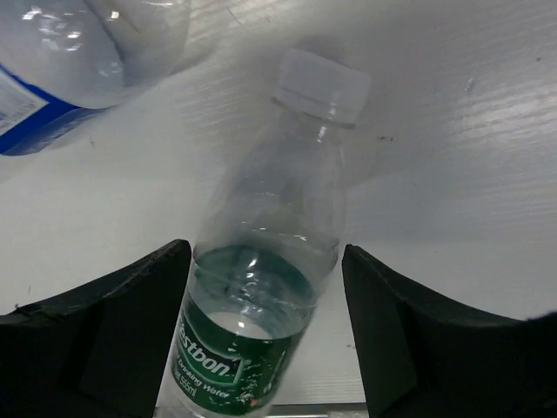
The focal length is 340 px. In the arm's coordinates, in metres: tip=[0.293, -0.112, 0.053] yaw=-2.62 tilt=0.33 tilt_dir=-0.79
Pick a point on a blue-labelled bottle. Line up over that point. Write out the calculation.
Blue-labelled bottle: at (43, 88)
Going straight down, the gripper lands at: (264, 250)
Error right in the image ≈ -0.065 m
Error up in the image ≈ 0.071 m
Image right, in the arm's axes = (cos(yaw), sin(yaw)) = (cos(-2.62), sin(-2.62)) = (-0.867, -0.498)
Image up, in the arm's axes = (-sin(yaw), cos(yaw)) = (0.498, -0.867)
Move = error right · image right + error up · image up = -0.065 · (-0.867, -0.498) + 0.071 · (0.498, -0.867) = (0.092, -0.029) m
Goal = tip + move = (0.293, -0.112) + (0.092, -0.029) = (0.385, -0.141) m
Length of the move = √(0.092² + (-0.029)²) = 0.096 m
Already lined up (within 0.02 m)? 0.096 ≥ 0.02, so no
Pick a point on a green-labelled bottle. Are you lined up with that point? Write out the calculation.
Green-labelled bottle: at (252, 348)
Going straight down, the gripper lands at: (264, 250)
Error right in the image ≈ 0.001 m
Error up in the image ≈ -0.011 m
Image right, in the arm's axes = (cos(yaw), sin(yaw)) = (cos(-2.62), sin(-2.62)) = (-0.867, -0.498)
Image up, in the arm's axes = (-sin(yaw), cos(yaw)) = (0.498, -0.867)
Move = error right · image right + error up · image up = 0.001 · (-0.867, -0.498) + (-0.011) · (0.498, -0.867) = (-0.006, 0.009) m
Goal = tip + move = (0.293, -0.112) + (-0.006, 0.009) = (0.287, -0.103) m
Length of the move = √((-0.006)² + 0.009²) = 0.011 m
Lined up (within 0.02 m)? 0.011 < 0.02, so yes
